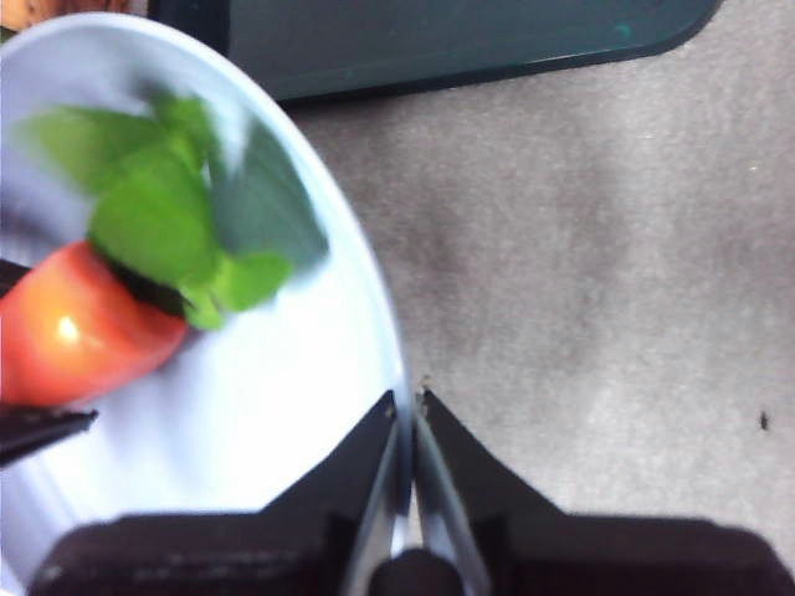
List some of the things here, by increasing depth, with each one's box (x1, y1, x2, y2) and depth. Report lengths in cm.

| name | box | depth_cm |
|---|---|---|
| green basil leaf | [89, 145, 219, 288] | 15.1 |
| green basil leaf | [211, 124, 328, 271] | 15.4 |
| green basil leaf | [153, 96, 215, 170] | 15.4 |
| green basil leaf | [212, 252, 292, 312] | 15.4 |
| green basil leaf | [20, 107, 166, 195] | 15.9 |
| green basil leaf | [180, 286, 222, 330] | 16.5 |
| dark green tray | [150, 0, 719, 102] | 26.0 |

